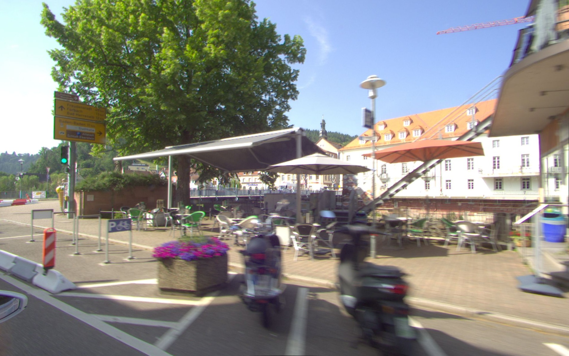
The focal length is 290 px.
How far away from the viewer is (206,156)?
13.6 metres

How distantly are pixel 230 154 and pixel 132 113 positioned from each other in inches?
252

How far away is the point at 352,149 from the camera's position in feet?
224

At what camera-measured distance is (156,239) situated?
869cm

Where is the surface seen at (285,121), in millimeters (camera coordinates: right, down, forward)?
(60, -3383, 16467)

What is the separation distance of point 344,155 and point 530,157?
34477 mm

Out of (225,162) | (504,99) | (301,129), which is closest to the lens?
(504,99)

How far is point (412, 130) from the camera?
61.8 metres

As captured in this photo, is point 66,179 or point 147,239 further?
point 66,179

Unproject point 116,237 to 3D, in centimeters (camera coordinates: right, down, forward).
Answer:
(-508, 157, 876)

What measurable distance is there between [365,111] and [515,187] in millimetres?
53660

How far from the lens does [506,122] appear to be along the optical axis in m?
8.45

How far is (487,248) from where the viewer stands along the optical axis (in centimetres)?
817

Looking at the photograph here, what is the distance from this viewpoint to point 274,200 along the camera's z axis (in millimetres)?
14022

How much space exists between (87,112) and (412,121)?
63299mm

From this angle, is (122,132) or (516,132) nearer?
(516,132)

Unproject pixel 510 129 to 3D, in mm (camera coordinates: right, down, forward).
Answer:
(7190, -1663, 9262)

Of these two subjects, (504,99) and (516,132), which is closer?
(504,99)

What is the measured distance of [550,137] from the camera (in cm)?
845

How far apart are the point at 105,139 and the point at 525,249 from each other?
701 inches

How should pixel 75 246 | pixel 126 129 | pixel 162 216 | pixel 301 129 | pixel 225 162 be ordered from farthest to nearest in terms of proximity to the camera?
pixel 126 129, pixel 225 162, pixel 162 216, pixel 301 129, pixel 75 246

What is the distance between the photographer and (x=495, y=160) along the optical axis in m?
48.9

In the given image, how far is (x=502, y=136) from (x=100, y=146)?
789 inches
